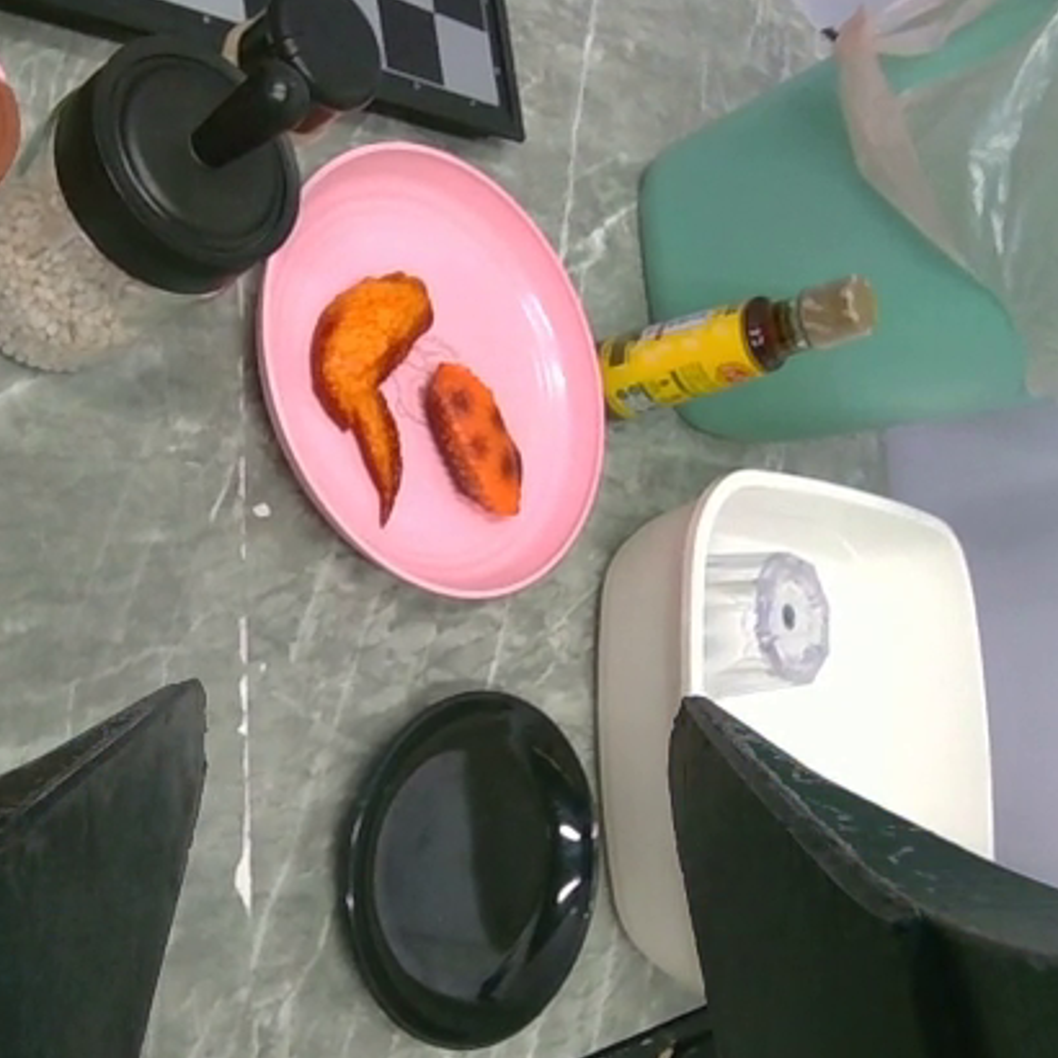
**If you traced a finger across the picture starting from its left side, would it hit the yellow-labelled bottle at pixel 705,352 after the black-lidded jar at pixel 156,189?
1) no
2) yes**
2

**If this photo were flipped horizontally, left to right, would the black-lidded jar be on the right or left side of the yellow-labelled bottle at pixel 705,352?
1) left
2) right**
2

